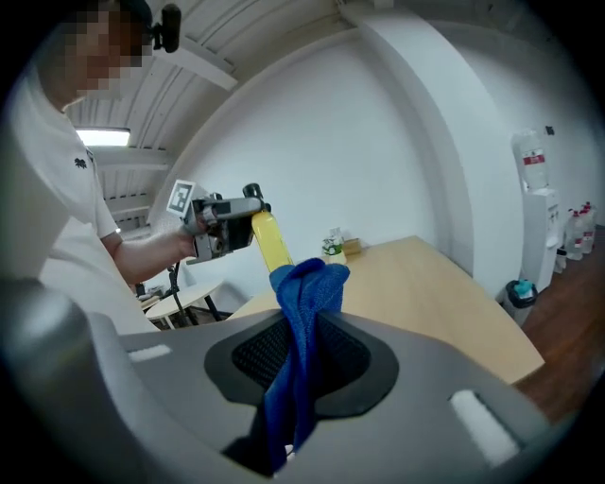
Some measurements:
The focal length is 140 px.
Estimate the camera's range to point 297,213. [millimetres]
1176 millimetres.
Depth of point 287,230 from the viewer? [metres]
1.244 metres.
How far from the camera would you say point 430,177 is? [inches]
30.0 inches.
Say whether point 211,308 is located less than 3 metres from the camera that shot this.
Yes.
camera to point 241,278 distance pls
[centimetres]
165.2 centimetres.
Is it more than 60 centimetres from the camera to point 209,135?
Yes.
